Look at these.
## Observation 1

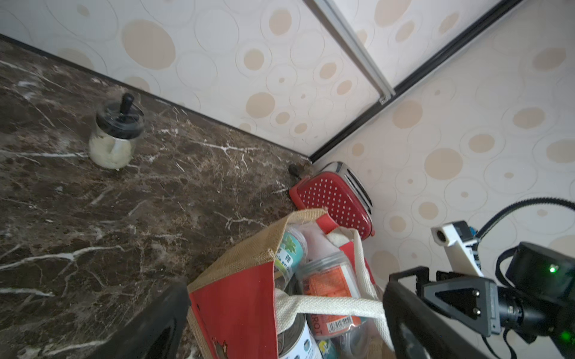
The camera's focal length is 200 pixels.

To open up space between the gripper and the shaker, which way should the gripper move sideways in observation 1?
right

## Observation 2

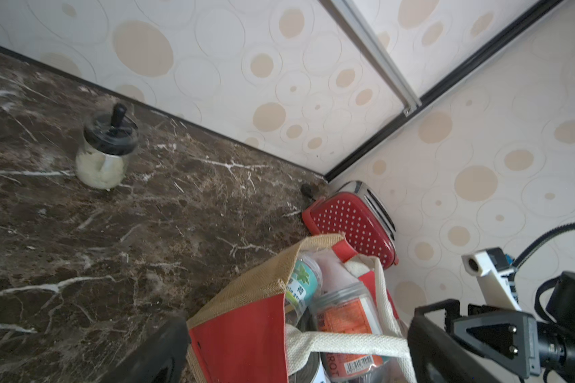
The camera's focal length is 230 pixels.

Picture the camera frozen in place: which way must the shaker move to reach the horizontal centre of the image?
right

